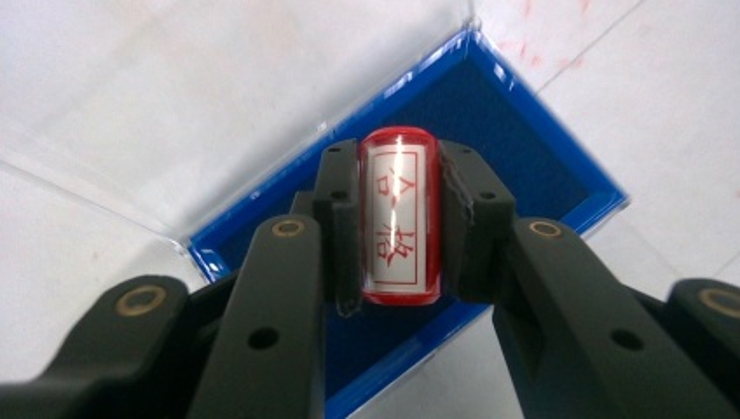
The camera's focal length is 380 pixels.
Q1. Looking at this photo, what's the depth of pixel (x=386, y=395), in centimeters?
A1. approximately 14.0 centimeters

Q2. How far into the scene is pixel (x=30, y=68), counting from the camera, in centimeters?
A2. approximately 16.9 centimeters

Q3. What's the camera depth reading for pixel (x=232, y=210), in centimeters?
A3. approximately 13.6 centimeters

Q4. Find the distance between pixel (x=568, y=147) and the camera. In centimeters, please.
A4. approximately 13.0 centimeters

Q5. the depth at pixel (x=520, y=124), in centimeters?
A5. approximately 13.4 centimeters

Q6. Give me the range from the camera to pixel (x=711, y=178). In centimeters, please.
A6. approximately 13.9 centimeters

